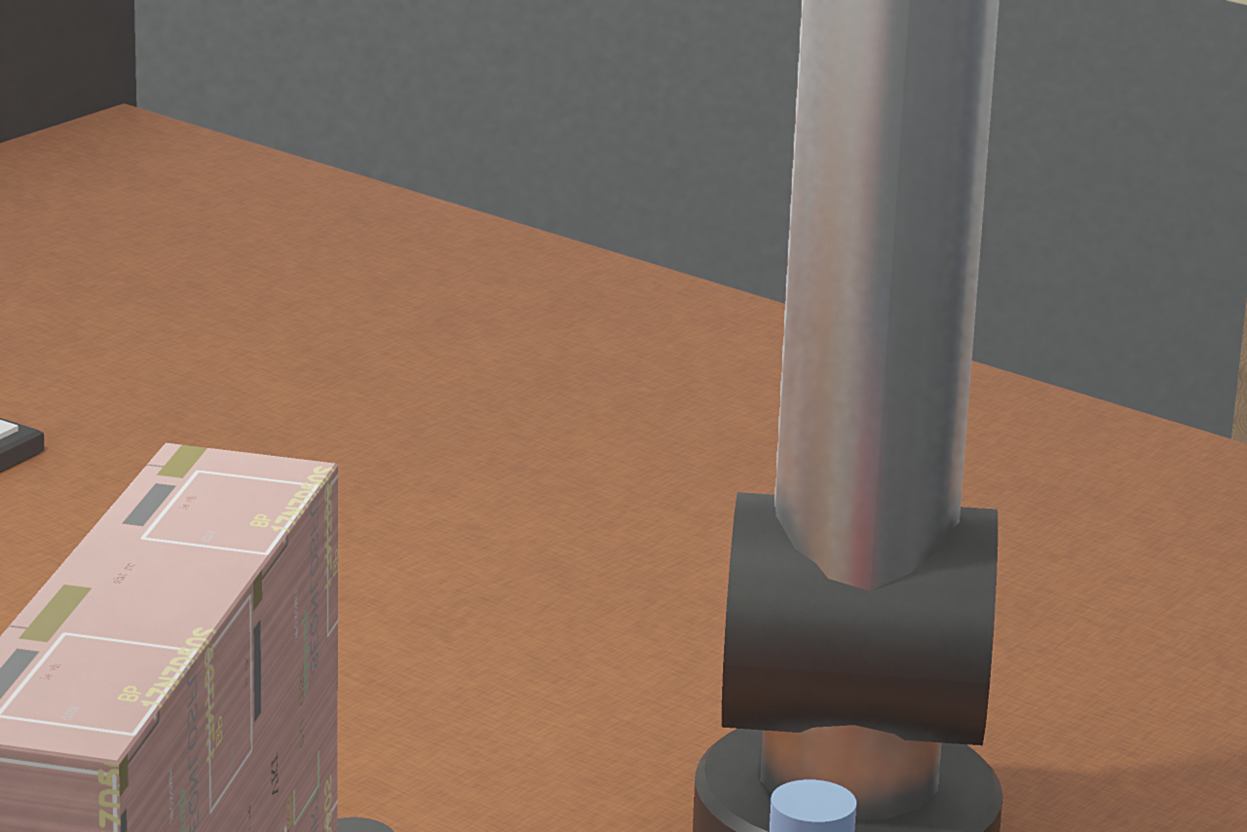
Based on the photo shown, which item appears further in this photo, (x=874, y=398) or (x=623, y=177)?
(x=623, y=177)

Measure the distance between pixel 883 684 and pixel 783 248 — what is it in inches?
136.50

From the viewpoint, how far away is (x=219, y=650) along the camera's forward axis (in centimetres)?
101.2

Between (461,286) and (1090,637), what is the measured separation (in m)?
0.547

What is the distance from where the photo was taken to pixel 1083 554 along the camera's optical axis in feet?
5.966

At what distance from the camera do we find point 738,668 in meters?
1.454

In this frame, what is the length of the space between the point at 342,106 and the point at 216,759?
442.7cm

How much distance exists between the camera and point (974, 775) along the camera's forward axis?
1.529 meters

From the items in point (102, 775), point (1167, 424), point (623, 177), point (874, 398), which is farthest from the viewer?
point (623, 177)

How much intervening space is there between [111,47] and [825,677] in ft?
3.614

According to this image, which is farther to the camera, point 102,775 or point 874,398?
point 874,398

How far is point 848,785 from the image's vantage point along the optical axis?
4.866ft

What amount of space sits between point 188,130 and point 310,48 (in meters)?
3.311

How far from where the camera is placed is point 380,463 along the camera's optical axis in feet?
6.214

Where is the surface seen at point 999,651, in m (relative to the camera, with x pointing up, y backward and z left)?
(-0.113, -1.715, -0.180)

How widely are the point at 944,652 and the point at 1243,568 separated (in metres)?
0.409

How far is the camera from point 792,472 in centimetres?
145.0

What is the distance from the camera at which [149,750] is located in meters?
0.959

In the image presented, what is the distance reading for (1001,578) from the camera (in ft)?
5.872

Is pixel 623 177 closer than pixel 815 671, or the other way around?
pixel 815 671

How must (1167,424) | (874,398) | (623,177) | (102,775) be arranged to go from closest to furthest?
(102,775), (874,398), (1167,424), (623,177)

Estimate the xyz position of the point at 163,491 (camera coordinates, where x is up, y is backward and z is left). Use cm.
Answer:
(-2.3, -109.1, 14.0)

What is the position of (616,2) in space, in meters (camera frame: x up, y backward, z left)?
(0.686, -5.951, 0.012)
